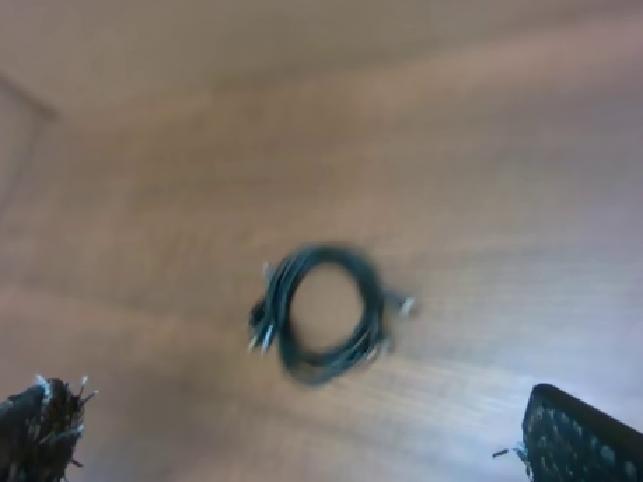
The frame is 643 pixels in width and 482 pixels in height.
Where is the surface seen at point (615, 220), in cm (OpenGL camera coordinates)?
(25.0, 1.7, -39.2)

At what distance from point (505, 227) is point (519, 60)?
0.644 ft

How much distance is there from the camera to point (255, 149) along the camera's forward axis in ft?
2.074

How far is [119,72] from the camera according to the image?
0.766 m

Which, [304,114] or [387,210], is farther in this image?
[304,114]

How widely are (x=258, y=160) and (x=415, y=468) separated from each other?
0.417 meters

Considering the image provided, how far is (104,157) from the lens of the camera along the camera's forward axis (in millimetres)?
811

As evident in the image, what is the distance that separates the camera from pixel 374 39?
575 mm

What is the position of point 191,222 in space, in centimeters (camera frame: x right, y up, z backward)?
(-18.4, 2.7, -63.6)

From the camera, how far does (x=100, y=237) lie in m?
0.721

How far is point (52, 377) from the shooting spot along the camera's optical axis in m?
0.647

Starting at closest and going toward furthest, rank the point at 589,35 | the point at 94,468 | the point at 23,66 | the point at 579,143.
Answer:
the point at 579,143
the point at 589,35
the point at 94,468
the point at 23,66

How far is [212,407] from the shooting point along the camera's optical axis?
50.5 centimetres

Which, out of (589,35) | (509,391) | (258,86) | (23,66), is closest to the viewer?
(509,391)

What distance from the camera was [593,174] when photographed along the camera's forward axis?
0.414m

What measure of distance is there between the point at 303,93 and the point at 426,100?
0.602 feet

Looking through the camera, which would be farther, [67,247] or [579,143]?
[67,247]

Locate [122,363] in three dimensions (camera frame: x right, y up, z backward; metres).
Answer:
(-0.264, -0.163, -0.592)

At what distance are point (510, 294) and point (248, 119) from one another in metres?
0.437

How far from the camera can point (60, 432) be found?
0.284ft

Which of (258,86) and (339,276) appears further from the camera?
(258,86)

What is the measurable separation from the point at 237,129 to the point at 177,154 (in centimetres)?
11.6

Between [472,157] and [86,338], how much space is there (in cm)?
57.4
